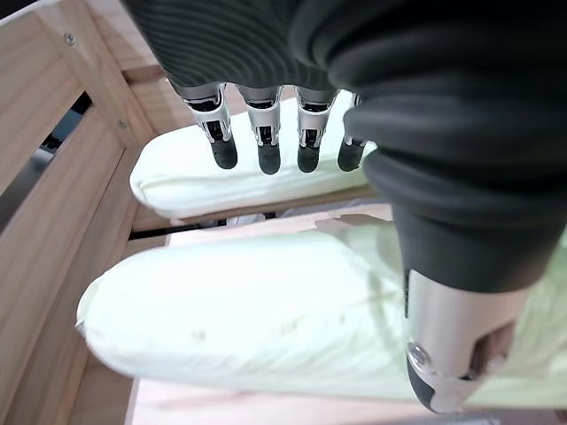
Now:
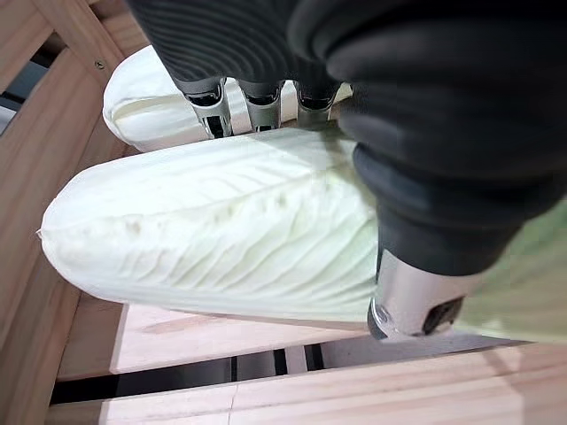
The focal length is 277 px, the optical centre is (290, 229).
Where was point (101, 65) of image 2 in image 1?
[123, 125]
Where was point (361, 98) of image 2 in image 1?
on the gripper
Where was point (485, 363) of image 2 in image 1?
out of view
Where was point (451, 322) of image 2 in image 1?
on the gripper
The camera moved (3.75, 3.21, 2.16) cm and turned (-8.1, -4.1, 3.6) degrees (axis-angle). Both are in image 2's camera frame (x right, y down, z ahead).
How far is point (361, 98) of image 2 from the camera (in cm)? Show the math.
Same point in image 1: it moves with the camera, so can't triangulate
Estimated depth ≈ 6.1 cm
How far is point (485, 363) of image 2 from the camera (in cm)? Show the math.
Same point in image 1: out of view, so can't triangulate
Estimated depth ≈ 11.0 cm
